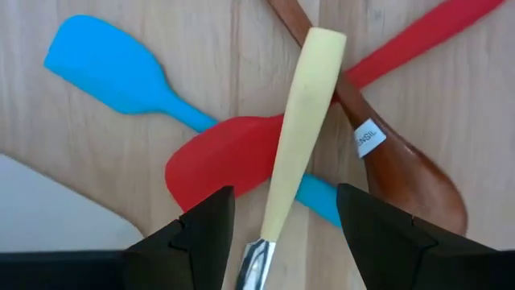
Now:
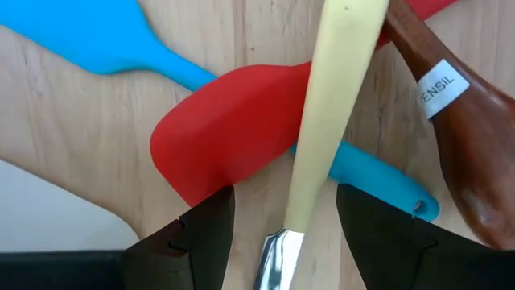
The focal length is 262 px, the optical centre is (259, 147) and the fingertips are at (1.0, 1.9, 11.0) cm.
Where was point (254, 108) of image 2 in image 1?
[240, 148]
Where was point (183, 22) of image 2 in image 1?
[191, 77]
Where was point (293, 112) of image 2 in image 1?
[270, 152]
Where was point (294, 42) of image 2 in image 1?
[274, 97]
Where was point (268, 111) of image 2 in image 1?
[250, 151]
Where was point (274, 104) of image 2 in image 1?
[255, 146]
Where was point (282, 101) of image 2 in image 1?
[260, 145]
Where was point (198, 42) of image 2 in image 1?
[201, 91]
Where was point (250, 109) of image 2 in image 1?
[237, 148]
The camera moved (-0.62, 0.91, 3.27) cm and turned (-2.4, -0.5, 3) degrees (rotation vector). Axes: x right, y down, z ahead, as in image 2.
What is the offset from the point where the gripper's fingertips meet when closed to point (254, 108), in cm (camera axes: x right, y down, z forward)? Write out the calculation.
Match in image 1: (240, 148)
Lens distortion: small
Corrected for the turn = (240, 148) rotated by (2.4, 0.5, -3) degrees = (242, 138)
Parallax in y = 138 - 108 = 30 px
Pixels from centre = 138 - 147 = -9 px
Depth = (focal length × move down - pixels from centre × move ahead) / parallax = (262 × 0.91 - (-9) × 3.27) / 30 = (238.42 - (-29.43)) / 30 = 267.85 / 30 = 8.9 cm
Right of the camera = (x - centre x) × depth / focal length = (254 - 259) × 8.9 / 262 = -0.2 cm
Down from the camera = (y - centre y) × depth / focal length = (108 - 147) × 8.9 / 262 = -1.3 cm
Offset = (right, down, depth) - fingertips = (-0.2, -1.3, 8.9) - (1.0, 1.9, 11.0) = (-1.2, -3.2, -2.1) cm
If I closed now, would that point be between the fingertips? no
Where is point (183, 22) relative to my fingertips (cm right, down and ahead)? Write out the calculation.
Match in image 1: (191, 77)
Lens distortion: small
Corrected for the turn = (191, 77) rotated by (2.4, 0.5, -3) degrees = (189, 69)
Parallax in y = 69 - 22 = 47 px
Pixels from centre = 69 - 147 = -78 px
Depth = (focal length × move down - pixels from centre × move ahead) / parallax = (262 × 0.91 - (-78) × 3.27) / 47 = (238.42 - (-255.06)) / 47 = 493.48 / 47 = 10.5 cm
Right of the camera = (x - centre x) × depth / focal length = (183 - 259) × 10.5 / 262 = -3.0 cm
Down from the camera = (y - centre y) × depth / focal length = (22 - 147) × 10.5 / 262 = -5.0 cm
Offset = (right, down, depth) - fingertips = (-3.0, -5.0, 10.5) - (1.0, 1.9, 11.0) = (-4.0, -6.9, -0.5) cm
If I closed now, would that point be between the fingertips? no
